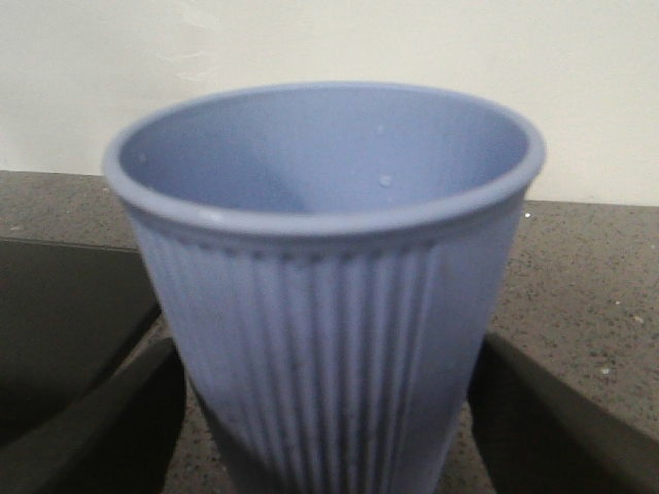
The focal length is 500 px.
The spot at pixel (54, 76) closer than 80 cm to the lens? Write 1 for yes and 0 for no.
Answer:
1
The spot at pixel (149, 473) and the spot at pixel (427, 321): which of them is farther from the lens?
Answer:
The spot at pixel (149, 473).
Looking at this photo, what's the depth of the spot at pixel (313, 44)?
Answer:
30.5 cm.
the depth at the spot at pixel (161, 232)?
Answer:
6.4 cm.
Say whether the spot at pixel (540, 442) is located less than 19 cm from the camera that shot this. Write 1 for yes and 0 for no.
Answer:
1
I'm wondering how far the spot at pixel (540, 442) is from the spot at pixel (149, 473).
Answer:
6.9 cm.
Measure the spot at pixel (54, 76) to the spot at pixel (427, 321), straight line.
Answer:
35.8 cm.
